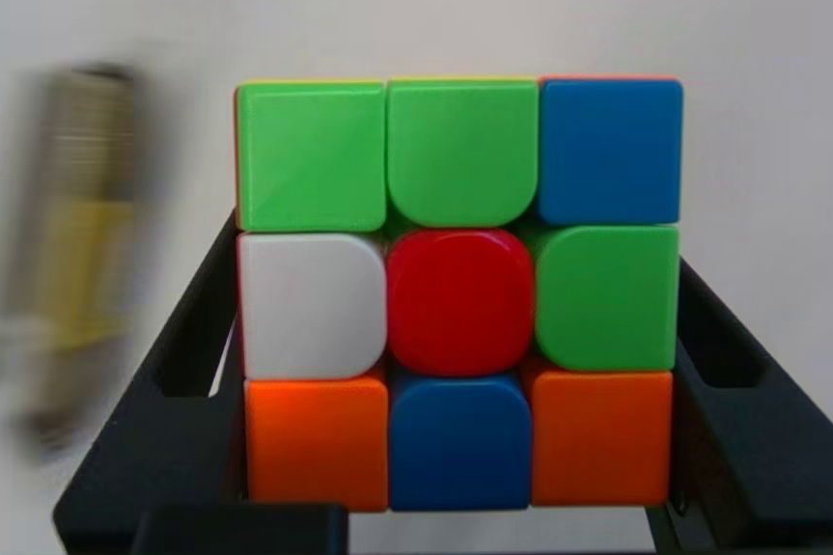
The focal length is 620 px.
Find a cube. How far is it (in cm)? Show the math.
Location: (460, 294)
Edge pixels: (387, 303), (533, 303)
Size in the image = 533 − 387 = 146 px
Physical size ≈ 1.9 cm
Depth = focal length × physical size / size in the image = 620 × 1.9 / 146 = 8.1 cm
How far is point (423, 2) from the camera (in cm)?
19.9
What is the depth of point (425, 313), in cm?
8.1
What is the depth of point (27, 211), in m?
0.183
